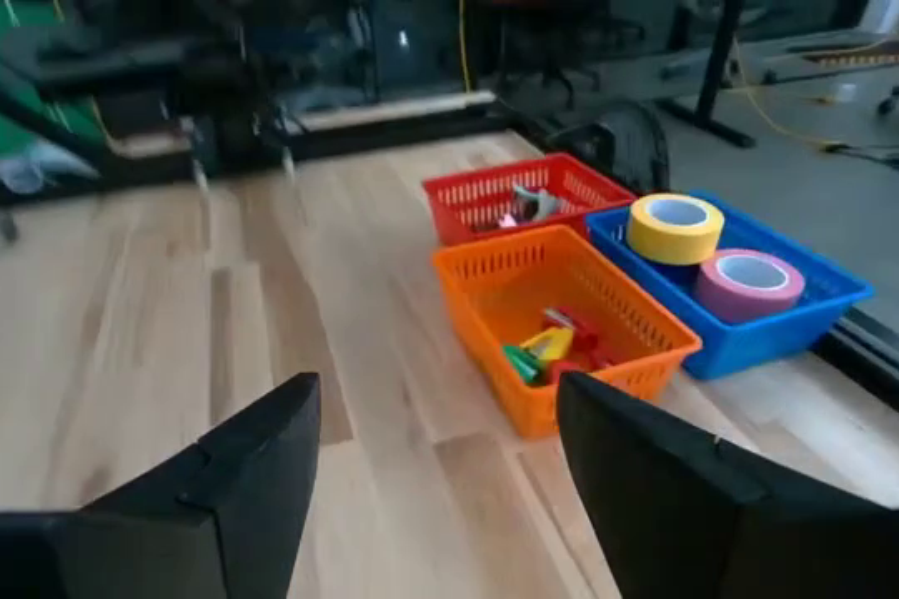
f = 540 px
(1) Tell me whether the yellow tape roll @ [676, 228] is left or right of the end effector.
Solution: Right
(2) how far ahead along the gripper direction is the yellow tape roll @ [676, 228]
Solution: 265 mm
